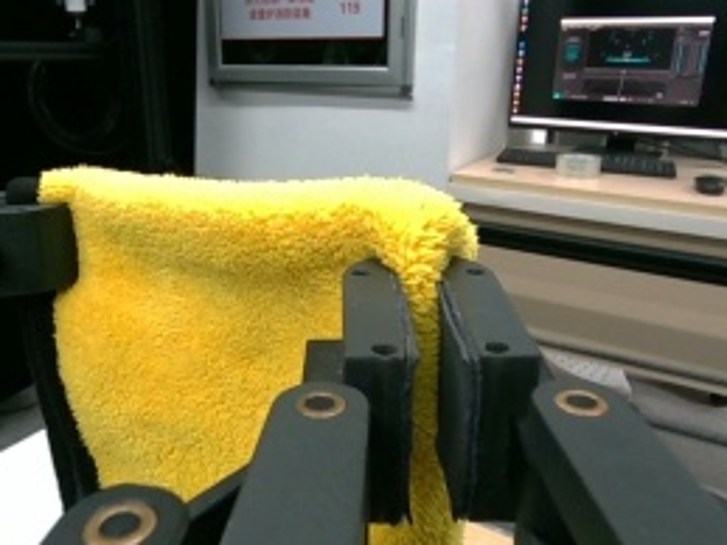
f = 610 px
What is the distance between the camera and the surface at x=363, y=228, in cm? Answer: 12.1
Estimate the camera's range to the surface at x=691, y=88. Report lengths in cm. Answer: 152.7
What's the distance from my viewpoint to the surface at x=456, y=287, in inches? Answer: 3.7
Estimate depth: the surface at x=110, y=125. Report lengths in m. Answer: 1.578
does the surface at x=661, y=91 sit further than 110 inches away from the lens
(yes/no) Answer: No
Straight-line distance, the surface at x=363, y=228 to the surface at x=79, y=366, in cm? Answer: 10.7
